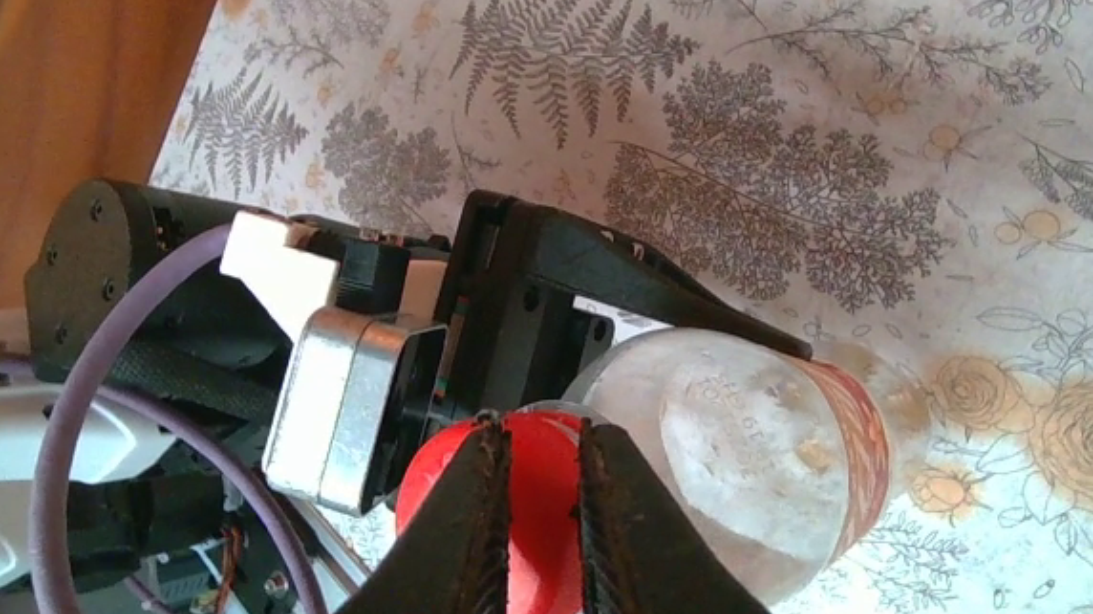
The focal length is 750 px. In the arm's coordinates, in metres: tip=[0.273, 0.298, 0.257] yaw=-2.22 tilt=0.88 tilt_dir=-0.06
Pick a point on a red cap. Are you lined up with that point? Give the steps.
Red cap: pixel (543, 523)
Where the gripper would land if lowered straight down: (557, 461)
Offset right in the image ≈ -0.001 m
Offset up in the image ≈ -0.008 m
Image right, in the arm's axes = (cos(yaw), sin(yaw)) = (cos(-2.22), sin(-2.22)) = (-0.605, -0.797)
Image up, in the arm's axes = (-sin(yaw), cos(yaw)) = (0.797, -0.605)
Move = offset right * image right + offset up * image up = -0.001 * (-0.605, -0.797) + (-0.008) * (0.797, -0.605) = (-0.006, 0.006) m
Goal = tip + move = (0.273, 0.298) + (-0.006, 0.006) = (0.267, 0.304) m
Length of the move = sqrt((-0.006)^2 + 0.006^2) = 0.008 m
Lined up (within 0.02 m)? 0.008 < 0.02, so yes
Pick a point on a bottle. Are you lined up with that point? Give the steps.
Bottle: pixel (755, 458)
Where the gripper would land if lowered straight down: (557, 461)
Offset right in the image ≈ 0.003 m
Offset up in the image ≈ -0.005 m
Image right, in the arm's axes = (cos(yaw), sin(yaw)) = (cos(-2.22), sin(-2.22)) = (-0.605, -0.797)
Image up, in the arm's axes = (-sin(yaw), cos(yaw)) = (0.797, -0.605)
Move = offset right * image right + offset up * image up = 0.003 * (-0.605, -0.797) + (-0.005) * (0.797, -0.605) = (-0.006, 0.001) m
Goal = tip + move = (0.273, 0.298) + (-0.006, 0.001) = (0.267, 0.299) m
Length of the move = sqrt((-0.006)^2 + 0.001^2) = 0.006 m
Lined up (within 0.02 m)? 0.006 < 0.02, so yes
